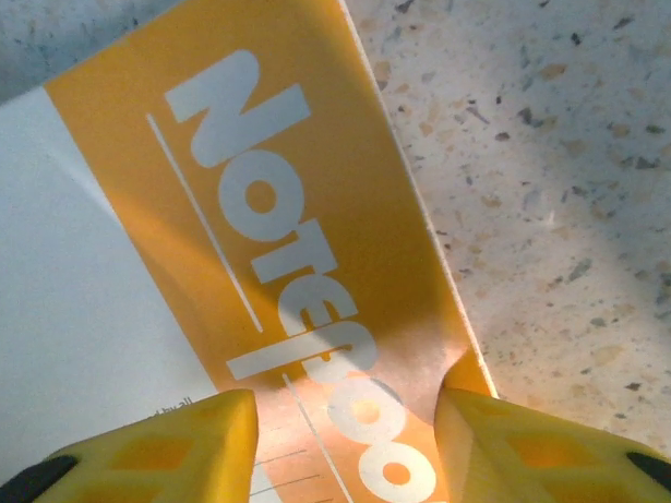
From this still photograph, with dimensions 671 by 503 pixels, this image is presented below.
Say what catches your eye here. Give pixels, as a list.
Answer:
- orange band (285,238)

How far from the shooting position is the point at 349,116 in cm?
7.8

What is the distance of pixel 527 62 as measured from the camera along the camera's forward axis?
0.214ft

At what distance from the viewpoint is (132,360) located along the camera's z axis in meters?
0.120

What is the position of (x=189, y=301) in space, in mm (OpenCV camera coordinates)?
(-36, 12, 105)

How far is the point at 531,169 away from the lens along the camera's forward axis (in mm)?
70

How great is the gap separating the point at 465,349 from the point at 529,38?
57 mm

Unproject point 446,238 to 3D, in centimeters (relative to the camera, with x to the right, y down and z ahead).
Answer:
(2.1, -0.2, 8.0)

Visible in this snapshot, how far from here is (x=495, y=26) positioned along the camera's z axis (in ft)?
0.215

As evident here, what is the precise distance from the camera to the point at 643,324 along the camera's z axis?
0.230 ft

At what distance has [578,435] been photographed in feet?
0.221

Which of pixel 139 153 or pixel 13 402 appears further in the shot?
pixel 13 402

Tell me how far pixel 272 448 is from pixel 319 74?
9.3 cm

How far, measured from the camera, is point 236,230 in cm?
9.3

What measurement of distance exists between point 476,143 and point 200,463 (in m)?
0.067

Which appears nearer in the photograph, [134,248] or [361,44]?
[361,44]

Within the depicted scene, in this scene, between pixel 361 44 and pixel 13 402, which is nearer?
pixel 361 44

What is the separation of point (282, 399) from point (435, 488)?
42 mm
